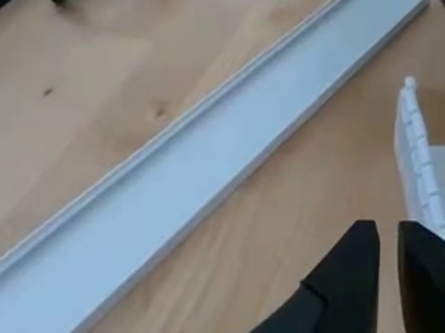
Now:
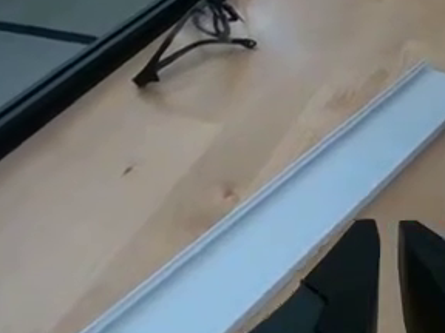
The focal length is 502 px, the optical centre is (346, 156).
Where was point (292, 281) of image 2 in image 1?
[231, 197]
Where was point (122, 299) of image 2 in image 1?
[47, 224]
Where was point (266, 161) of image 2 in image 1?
[201, 78]
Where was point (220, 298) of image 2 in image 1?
[154, 217]
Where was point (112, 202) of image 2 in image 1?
[30, 126]
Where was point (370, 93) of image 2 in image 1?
[311, 6]
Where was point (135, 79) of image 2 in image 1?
out of view
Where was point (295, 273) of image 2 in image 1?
[234, 189]
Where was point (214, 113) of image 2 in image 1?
[142, 30]
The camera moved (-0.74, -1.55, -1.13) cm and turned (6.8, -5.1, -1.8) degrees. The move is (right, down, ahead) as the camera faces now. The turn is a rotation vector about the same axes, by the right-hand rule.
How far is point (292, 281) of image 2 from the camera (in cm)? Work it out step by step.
Match in image 1: (231, 197)
Lens distortion: small
With the camera's turn undone = (231, 197) rotated by (-6.8, 5.1, 1.8) degrees = (274, 254)
Disparity in y = 254 − 281 = -27 px
Pixels from centre = 254 − 156 = 98 px
Depth = (focal length × move down − pixels from centre × move ahead) / disparity = (502 × (-1.55) − 98 × (-1.13)) / (-27) = (-778.1 − (-110.74)) / (-27) = -667.36 / (-27) = 24.7 cm
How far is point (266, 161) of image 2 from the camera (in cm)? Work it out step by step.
Match in image 1: (201, 78)
Lens distortion: small
With the camera's turn undone = (201, 78) rotated by (-6.8, 5.1, 1.8) degrees = (251, 136)
Disparity in y = 136 − 161 = -25 px
Pixels from centre = 136 − 156 = -20 px
Depth = (focal length × move down − pixels from centre × move ahead) / disparity = (502 × (-1.55) − (-20) × (-1.13)) / (-25) = (-778.1 − 22.6) / (-25) = -800.7 / (-25) = 32.0 cm
